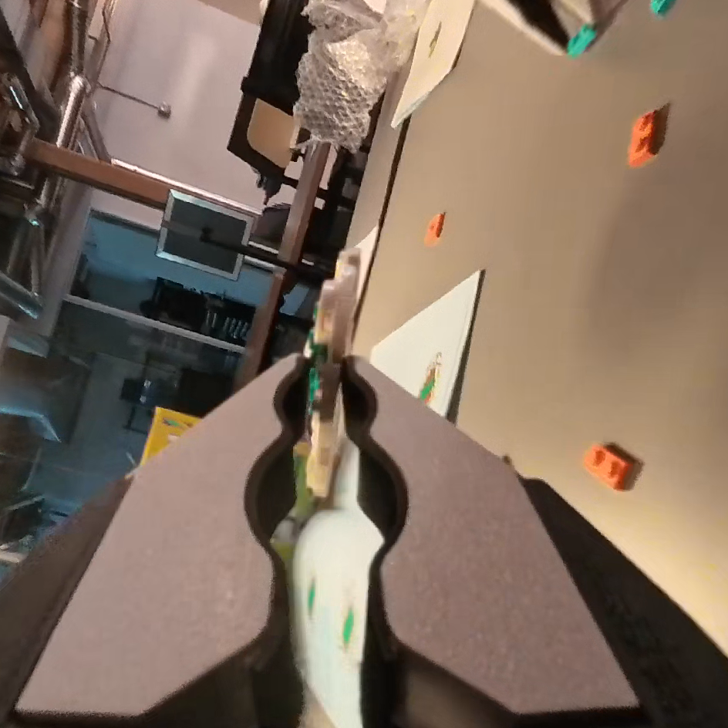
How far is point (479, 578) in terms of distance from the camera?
0.078 metres

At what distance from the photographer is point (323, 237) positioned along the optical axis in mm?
2680

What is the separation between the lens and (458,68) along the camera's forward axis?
1.634 feet

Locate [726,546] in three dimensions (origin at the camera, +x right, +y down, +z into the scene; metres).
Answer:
(0.079, 0.041, 0.138)

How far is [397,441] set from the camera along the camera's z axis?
0.104 meters

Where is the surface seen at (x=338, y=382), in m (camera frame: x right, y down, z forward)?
(-0.006, 0.005, 0.138)

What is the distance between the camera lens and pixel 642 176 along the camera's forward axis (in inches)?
8.53

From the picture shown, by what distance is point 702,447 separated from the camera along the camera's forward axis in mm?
153

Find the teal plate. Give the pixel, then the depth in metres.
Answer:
(582, 39), 0.282 metres

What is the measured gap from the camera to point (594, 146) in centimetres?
25.4

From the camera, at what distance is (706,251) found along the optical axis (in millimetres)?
176
